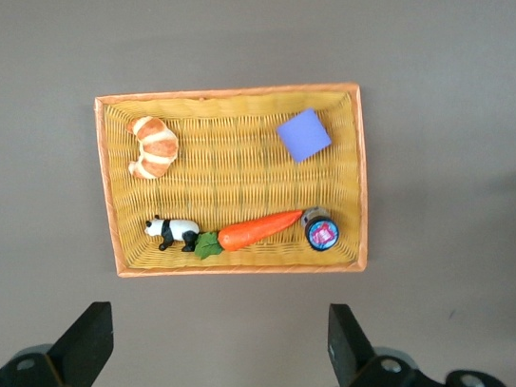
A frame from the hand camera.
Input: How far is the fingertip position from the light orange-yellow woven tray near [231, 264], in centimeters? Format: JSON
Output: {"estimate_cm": 43.4}
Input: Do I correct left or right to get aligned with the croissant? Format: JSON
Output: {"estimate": "left"}
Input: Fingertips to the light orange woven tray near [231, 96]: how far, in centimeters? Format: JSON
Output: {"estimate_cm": 43.1}
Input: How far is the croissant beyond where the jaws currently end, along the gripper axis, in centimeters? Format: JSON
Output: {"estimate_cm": 41.2}
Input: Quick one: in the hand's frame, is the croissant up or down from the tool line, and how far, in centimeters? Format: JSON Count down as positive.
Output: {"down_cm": -8.6}
